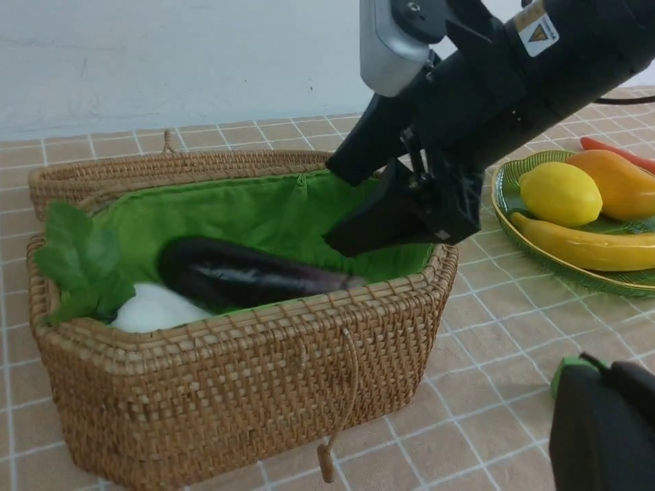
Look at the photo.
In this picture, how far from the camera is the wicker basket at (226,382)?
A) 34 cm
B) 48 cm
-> A
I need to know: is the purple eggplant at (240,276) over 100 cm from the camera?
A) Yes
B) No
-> B
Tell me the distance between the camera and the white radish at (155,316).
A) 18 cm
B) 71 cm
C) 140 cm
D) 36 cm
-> D
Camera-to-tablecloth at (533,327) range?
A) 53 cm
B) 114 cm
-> A
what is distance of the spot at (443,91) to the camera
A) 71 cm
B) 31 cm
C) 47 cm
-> B
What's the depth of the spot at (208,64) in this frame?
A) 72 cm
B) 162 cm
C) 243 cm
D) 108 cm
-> A
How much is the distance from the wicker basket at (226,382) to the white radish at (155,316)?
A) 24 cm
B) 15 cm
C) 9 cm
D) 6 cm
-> D
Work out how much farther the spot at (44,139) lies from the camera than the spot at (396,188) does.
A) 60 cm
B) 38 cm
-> B
